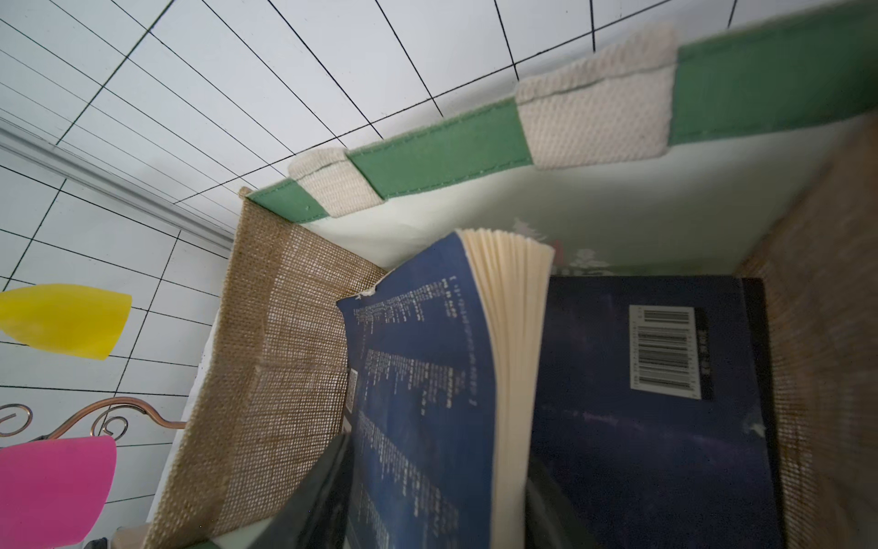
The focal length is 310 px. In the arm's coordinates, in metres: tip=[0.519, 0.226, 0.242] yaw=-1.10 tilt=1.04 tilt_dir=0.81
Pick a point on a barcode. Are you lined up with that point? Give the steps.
Barcode: at (666, 352)
Spot straight below the gripper: (509, 449)
Offset right in the image: about 0.079 m
Offset up in the image: about 0.038 m
Image right, in the arm's axes = (cos(yaw), sin(yaw)) = (cos(-1.10), sin(-1.10)) = (0.454, -0.891)
Image up, in the arm's axes = (-sin(yaw), cos(yaw)) = (0.891, 0.454)
Move = offset right * image right + offset up * image up = 0.079 * (0.454, -0.891) + 0.038 * (0.891, 0.454) = (0.070, -0.053) m
Target = tip + move = (0.519, 0.226) + (0.070, -0.053) = (0.589, 0.173) m
Distance to move = sqrt(0.070^2 + (-0.053)^2) = 0.088 m
Lined up (within 0.02 m)? 0.088 >= 0.02, so no
